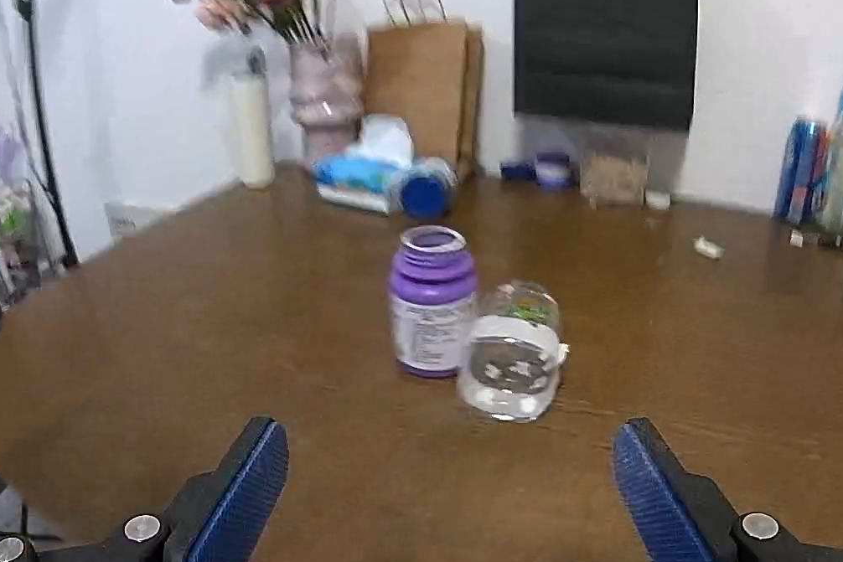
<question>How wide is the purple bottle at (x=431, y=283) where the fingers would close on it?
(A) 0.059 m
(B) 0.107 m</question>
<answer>A</answer>
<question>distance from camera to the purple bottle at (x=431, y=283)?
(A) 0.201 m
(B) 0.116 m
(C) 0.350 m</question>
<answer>C</answer>
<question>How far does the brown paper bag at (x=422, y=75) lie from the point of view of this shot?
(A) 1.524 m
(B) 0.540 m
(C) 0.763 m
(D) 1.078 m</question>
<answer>C</answer>
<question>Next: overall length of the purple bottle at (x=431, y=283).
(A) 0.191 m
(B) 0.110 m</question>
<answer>B</answer>
